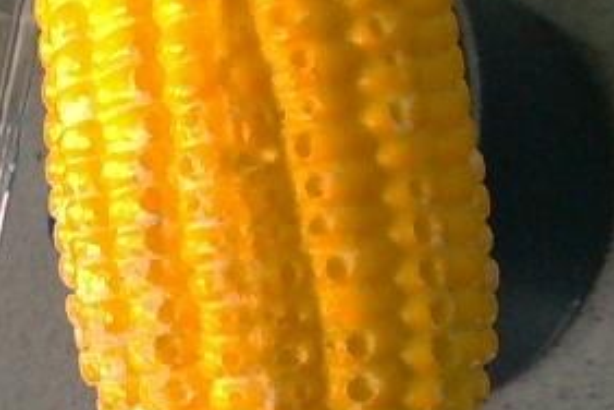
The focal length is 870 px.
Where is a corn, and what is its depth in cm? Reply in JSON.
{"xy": [271, 206], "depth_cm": 8.3}
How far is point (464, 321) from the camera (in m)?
0.090
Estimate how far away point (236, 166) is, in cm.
8.3
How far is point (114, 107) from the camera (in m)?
0.088
